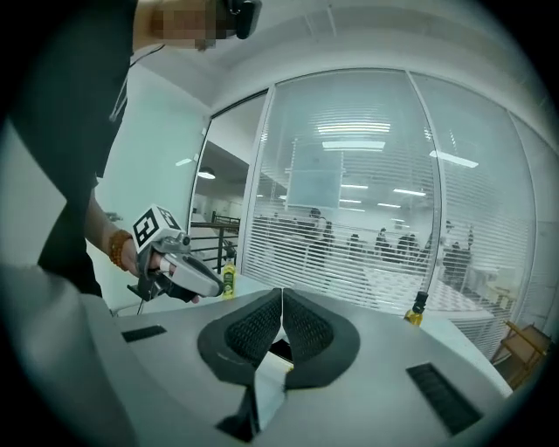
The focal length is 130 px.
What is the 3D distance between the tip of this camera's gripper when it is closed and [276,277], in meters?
0.724

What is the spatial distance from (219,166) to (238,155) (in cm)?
31.3

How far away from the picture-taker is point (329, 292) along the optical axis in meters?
0.631

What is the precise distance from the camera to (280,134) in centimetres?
81.2

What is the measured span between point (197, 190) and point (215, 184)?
10.04 inches

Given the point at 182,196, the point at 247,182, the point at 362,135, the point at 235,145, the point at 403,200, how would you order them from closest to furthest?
the point at 403,200 → the point at 362,135 → the point at 247,182 → the point at 182,196 → the point at 235,145

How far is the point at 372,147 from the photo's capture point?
1.811 ft

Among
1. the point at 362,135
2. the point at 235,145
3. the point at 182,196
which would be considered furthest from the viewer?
the point at 235,145

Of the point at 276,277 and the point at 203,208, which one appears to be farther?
the point at 203,208

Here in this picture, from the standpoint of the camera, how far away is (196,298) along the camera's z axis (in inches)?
7.87

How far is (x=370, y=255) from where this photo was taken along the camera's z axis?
21.95 inches

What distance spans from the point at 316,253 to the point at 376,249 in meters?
0.301

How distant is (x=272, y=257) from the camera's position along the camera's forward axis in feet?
2.643

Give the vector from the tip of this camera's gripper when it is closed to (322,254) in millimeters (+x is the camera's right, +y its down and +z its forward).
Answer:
(232, 110, 566)

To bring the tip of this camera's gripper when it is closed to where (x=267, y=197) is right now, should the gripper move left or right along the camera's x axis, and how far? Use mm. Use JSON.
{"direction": "left", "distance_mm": 75}

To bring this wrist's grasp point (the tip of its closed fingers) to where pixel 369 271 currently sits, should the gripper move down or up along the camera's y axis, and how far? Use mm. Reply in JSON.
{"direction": "down", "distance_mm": 182}

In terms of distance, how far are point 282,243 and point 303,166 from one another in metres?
0.475

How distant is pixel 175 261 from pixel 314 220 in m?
0.644

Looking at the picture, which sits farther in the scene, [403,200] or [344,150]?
[344,150]

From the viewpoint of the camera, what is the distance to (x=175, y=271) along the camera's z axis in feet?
0.523

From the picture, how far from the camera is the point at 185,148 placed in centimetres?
113.8

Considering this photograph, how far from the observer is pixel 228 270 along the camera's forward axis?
47.9 centimetres

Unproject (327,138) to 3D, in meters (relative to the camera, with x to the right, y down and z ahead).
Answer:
(0.273, -0.498, 0.669)

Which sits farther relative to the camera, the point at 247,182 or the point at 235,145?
the point at 235,145

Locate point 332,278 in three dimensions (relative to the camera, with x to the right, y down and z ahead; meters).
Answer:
(0.272, 0.288, 0.635)

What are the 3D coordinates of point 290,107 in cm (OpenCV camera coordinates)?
(7.4, -84.5, 78.0)

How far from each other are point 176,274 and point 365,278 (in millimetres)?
724
